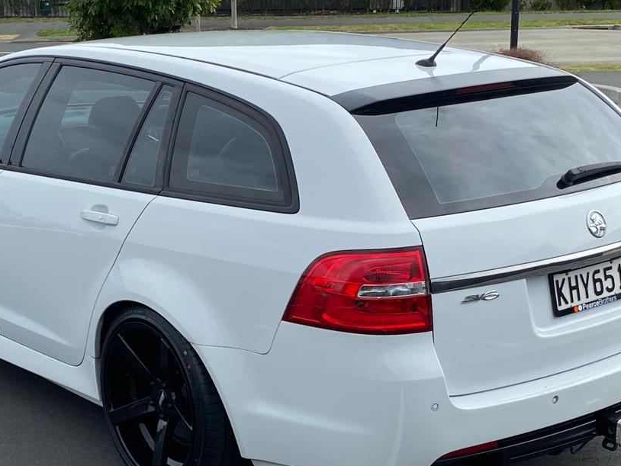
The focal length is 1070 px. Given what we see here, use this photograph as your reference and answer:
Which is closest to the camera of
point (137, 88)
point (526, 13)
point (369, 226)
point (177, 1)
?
point (369, 226)

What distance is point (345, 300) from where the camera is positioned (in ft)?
10.6

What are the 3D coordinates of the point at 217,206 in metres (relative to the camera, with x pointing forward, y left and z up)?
(3.66, 0.32, 0.09)

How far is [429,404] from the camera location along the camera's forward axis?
10.6 feet

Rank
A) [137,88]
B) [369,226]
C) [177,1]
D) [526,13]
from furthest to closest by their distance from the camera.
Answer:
[526,13]
[177,1]
[137,88]
[369,226]

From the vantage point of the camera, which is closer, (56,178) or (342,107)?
(342,107)

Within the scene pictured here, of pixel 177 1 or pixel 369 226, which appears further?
pixel 177 1

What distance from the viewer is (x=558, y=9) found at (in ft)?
108

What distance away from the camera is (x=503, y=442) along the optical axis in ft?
11.1

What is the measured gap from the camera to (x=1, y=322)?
185 inches

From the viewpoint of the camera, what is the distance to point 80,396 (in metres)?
5.06

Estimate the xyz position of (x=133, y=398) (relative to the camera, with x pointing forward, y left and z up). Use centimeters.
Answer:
(411, 68, -64)

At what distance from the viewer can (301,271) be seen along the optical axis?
10.9 feet

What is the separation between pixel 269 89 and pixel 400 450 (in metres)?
1.29

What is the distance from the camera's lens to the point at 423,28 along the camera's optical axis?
2694 centimetres

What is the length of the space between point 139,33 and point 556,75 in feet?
38.4

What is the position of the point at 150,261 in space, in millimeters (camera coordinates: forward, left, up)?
(3801, 568, -100)

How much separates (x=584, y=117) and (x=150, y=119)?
1.62 m

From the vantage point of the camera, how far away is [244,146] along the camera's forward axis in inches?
146

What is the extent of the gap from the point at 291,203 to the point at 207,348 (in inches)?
22.6

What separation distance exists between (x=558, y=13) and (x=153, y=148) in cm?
2938

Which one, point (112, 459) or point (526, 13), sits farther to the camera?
point (526, 13)

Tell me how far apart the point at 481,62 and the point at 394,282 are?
1.26 meters
